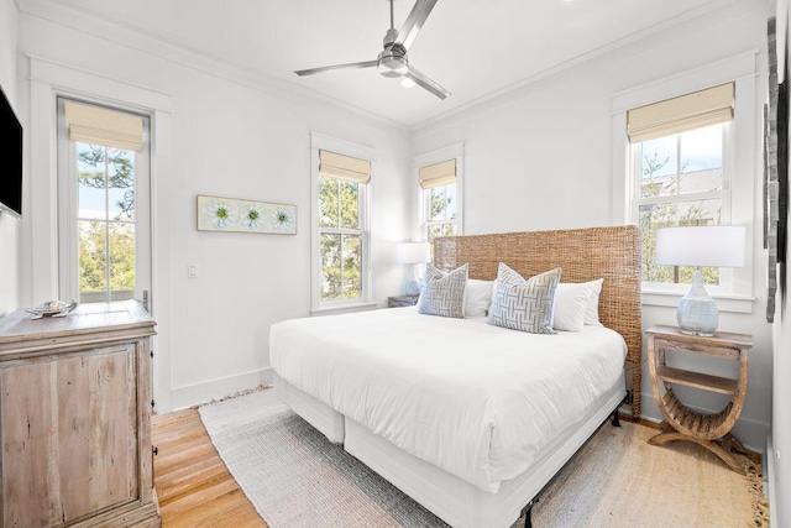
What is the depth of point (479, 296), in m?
3.143
